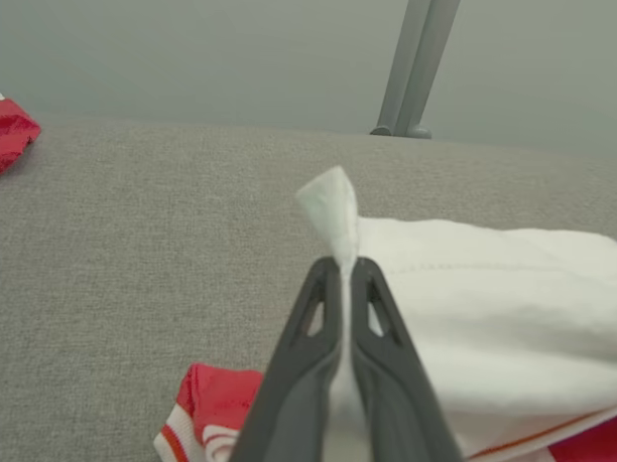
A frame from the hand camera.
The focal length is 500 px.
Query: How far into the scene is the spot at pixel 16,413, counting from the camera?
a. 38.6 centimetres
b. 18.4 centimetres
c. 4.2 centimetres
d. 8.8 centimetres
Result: b
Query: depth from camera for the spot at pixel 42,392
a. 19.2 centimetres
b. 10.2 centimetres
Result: a
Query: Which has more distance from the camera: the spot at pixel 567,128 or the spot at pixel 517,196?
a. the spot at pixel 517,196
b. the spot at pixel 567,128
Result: b
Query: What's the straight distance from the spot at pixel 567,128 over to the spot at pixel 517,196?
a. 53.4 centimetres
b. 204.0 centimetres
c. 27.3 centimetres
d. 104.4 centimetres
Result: a
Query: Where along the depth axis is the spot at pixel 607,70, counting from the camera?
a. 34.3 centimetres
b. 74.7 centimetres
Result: b
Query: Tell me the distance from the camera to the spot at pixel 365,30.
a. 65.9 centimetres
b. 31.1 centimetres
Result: a
